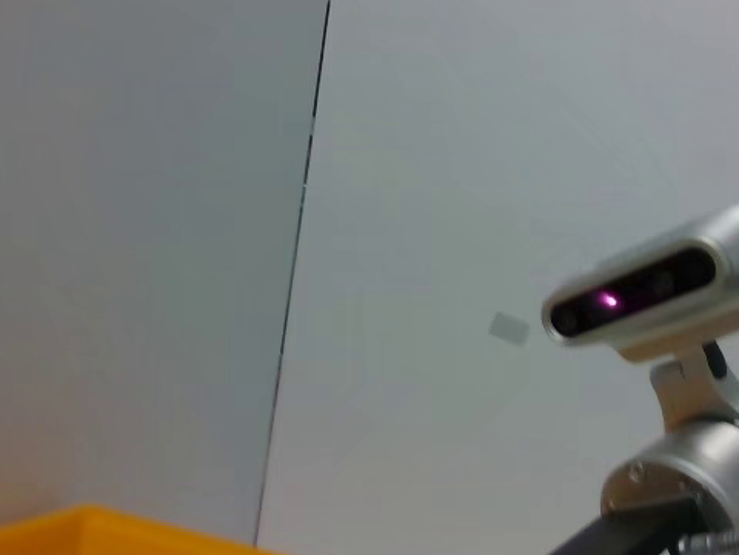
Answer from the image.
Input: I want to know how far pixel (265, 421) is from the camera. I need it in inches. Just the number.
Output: 33
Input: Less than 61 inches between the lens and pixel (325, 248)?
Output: yes
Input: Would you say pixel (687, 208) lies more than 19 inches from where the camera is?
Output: yes
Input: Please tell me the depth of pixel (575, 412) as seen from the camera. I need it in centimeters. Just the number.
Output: 77
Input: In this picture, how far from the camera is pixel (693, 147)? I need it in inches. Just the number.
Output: 30
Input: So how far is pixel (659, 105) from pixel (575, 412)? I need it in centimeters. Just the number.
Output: 25
